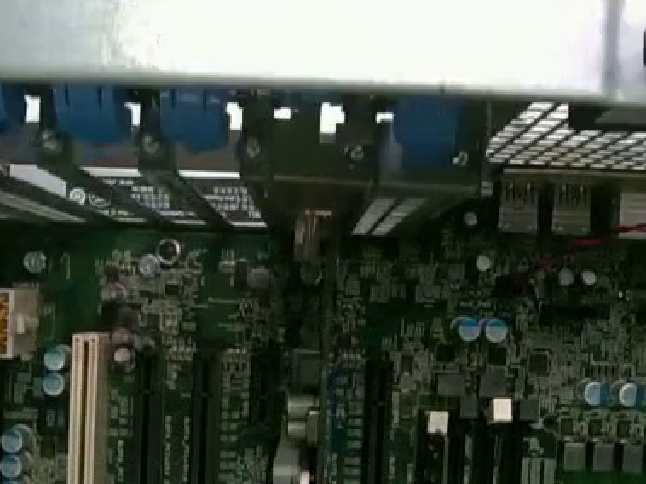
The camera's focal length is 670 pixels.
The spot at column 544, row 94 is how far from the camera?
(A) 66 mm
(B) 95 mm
B
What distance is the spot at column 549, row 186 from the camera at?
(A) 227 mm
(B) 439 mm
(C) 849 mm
A
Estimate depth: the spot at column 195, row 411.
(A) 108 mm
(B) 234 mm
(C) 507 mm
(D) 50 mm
B
